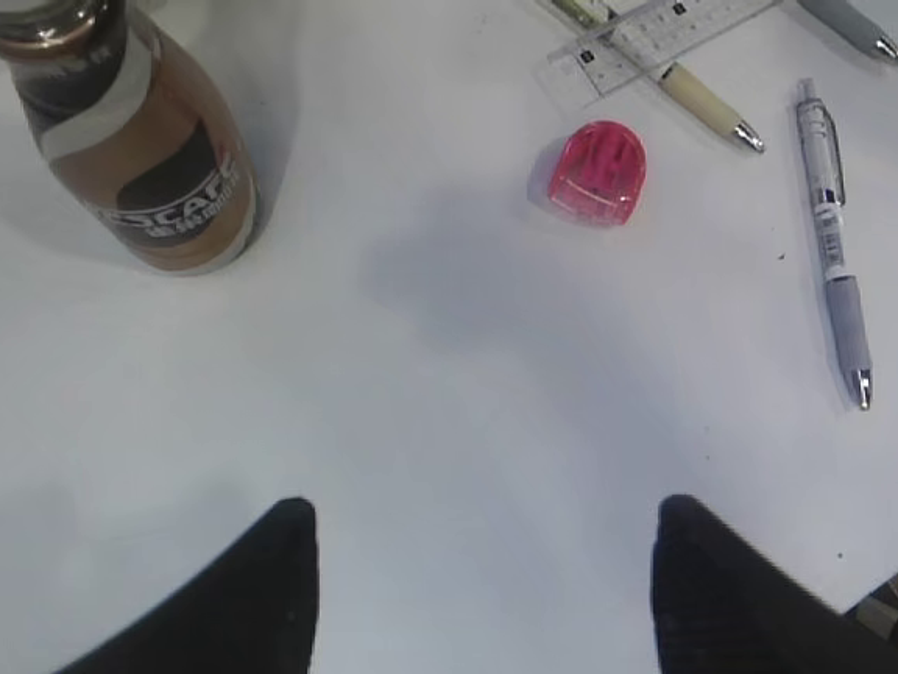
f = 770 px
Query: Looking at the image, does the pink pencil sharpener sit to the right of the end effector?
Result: yes
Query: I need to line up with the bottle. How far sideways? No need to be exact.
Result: 98 mm to the left
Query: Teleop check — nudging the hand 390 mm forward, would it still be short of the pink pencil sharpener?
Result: no
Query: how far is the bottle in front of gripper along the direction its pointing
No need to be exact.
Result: 122 mm
